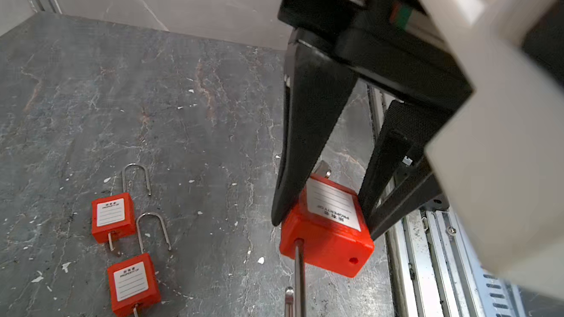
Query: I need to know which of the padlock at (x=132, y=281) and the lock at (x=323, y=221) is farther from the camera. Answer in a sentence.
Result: That would be the padlock.
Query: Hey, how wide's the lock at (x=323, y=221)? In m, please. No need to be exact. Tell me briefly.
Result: Probably around 0.04 m.
